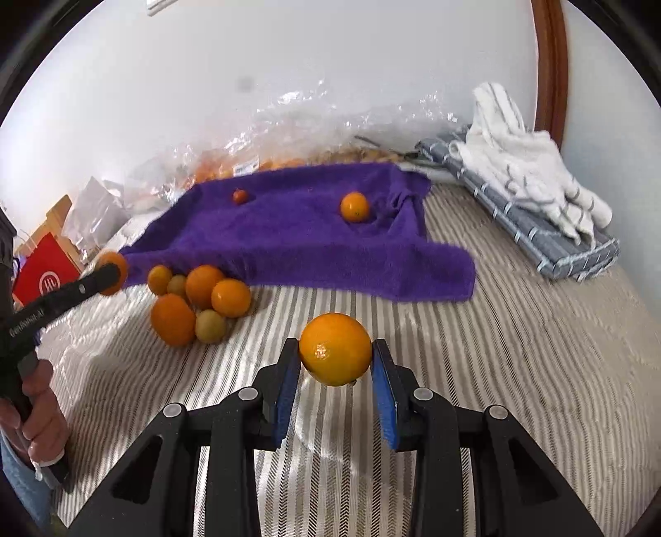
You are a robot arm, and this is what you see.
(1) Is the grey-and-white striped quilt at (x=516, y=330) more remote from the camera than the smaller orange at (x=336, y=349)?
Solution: yep
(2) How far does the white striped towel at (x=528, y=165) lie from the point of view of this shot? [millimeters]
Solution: The white striped towel at (x=528, y=165) sits about 209 millimeters away.
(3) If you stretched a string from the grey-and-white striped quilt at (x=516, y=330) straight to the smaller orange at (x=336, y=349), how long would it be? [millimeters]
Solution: ~147 millimeters
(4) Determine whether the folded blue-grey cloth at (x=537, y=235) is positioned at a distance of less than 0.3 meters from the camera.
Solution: yep
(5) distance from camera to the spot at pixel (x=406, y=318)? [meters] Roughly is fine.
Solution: Approximately 0.18 meters.
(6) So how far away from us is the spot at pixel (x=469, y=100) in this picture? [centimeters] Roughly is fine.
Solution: Depth: 36 centimeters.
